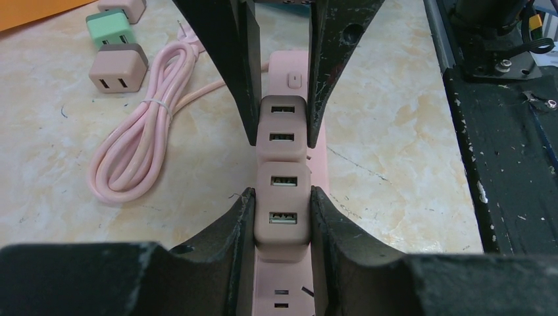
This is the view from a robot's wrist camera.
Estimate how far from the lens the point at (506,20) is.
=> About 0.296 m.
I need to know: is the point at (94,151) nearer the camera than the point at (225,26) is?
=> No.
Does the camera see the point at (241,51) at a greater distance than the point at (417,50)?
=> No.
the depth at the point at (1,119)?
=> About 0.265 m.
What depth would a depth sensor at the camera report for the point at (431,61)?
=> About 0.301 m.
Next, the distance between the point at (241,51) and the point at (431,61).
=> About 0.264 m.
